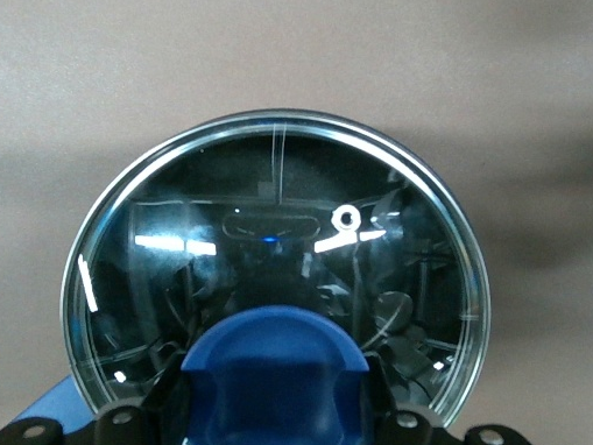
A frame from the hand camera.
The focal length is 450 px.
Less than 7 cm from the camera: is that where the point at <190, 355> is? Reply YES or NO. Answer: NO
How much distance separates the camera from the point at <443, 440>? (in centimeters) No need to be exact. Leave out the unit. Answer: 11
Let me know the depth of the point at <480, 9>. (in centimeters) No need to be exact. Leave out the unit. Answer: 24
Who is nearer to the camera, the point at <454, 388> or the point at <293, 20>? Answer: point at <454, 388>
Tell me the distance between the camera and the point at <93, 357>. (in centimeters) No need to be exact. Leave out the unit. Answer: 18
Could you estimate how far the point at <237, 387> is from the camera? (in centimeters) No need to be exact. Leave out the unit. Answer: 14
